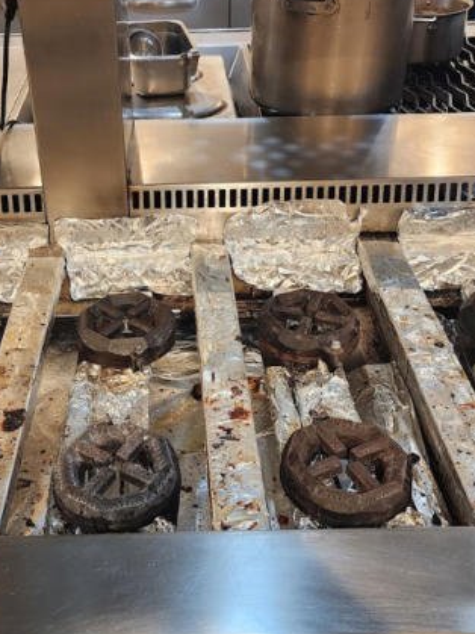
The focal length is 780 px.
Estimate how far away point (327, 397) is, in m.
1.090
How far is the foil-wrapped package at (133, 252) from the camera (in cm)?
131.1
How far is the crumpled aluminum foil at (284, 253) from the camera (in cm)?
130.4
